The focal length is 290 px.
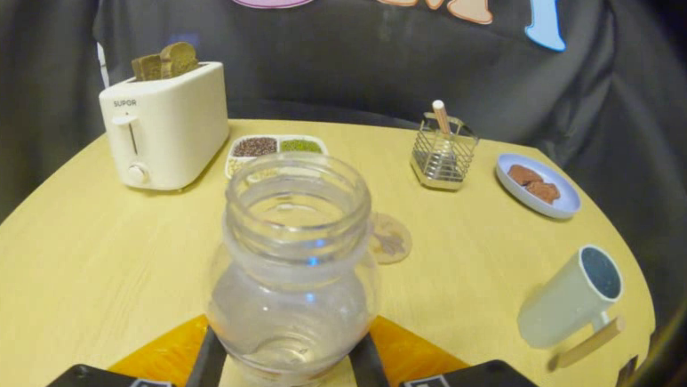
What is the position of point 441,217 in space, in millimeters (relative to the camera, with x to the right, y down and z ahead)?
(132, 35, 376)

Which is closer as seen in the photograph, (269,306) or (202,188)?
(269,306)

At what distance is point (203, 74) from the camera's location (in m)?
0.324

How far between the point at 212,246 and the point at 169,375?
217 millimetres

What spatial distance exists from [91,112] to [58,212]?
1.356 ft

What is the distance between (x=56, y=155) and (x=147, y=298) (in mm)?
552

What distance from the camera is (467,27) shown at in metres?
0.576

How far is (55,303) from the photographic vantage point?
0.506 ft

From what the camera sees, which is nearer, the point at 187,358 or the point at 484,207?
the point at 187,358

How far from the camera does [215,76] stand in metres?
0.362

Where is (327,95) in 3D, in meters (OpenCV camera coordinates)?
(-0.031, -0.270, 0.669)

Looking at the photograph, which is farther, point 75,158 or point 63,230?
point 75,158

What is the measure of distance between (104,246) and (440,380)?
33.0 cm

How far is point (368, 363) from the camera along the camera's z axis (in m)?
0.095

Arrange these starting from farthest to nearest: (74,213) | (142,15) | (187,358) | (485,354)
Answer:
(142,15) > (74,213) > (485,354) > (187,358)

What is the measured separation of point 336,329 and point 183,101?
0.321 m

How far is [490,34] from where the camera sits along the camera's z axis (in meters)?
0.589

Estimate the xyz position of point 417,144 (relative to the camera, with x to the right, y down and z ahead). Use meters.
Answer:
(0.115, -0.085, 0.433)

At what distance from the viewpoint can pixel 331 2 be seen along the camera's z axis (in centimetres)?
51.8

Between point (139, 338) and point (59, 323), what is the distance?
0.092 meters

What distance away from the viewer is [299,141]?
476 mm

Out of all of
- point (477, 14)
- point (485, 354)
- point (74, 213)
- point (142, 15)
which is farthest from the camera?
point (477, 14)

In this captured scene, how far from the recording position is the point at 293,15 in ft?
1.734
